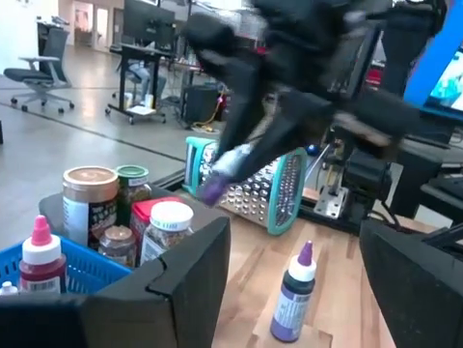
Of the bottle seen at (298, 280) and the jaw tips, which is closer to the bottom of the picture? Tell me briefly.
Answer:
The bottle seen at (298, 280) is closer to the bottom edge than the jaw tips.
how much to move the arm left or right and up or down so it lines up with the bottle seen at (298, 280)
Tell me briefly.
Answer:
0.020 metres right and 0.153 metres down.
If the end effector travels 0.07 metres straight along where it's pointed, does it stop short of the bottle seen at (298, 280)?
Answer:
Yes
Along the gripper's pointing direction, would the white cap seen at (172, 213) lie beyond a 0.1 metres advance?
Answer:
Yes
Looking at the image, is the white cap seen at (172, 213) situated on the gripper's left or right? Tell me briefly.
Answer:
Confirmed: left.
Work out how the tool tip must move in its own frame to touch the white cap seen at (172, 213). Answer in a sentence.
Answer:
Shift 0.115 metres left, 0.097 metres down and 0.207 metres forward.
